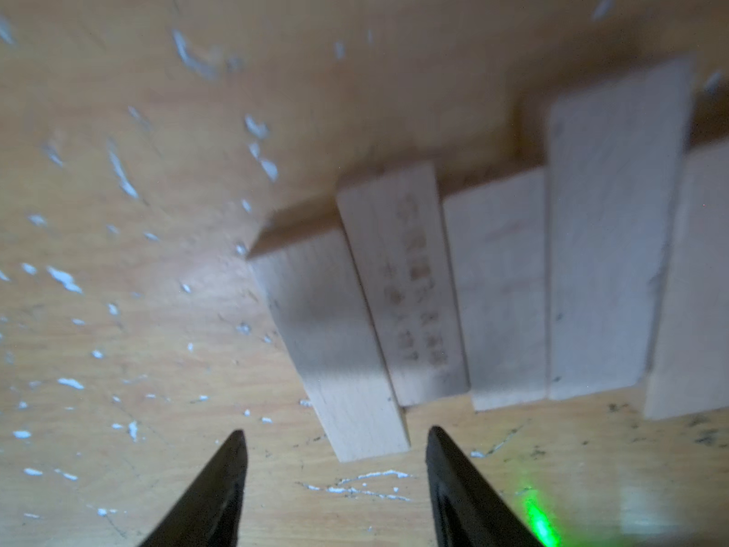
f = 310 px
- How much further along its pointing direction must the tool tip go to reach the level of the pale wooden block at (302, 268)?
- 1.2 centimetres.
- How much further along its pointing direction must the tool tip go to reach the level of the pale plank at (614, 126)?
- 1.0 centimetres.
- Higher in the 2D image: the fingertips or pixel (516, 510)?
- The fingertips.
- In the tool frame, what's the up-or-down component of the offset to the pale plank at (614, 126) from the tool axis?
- 8.5 centimetres up.
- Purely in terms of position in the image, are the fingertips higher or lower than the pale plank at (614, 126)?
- Lower.
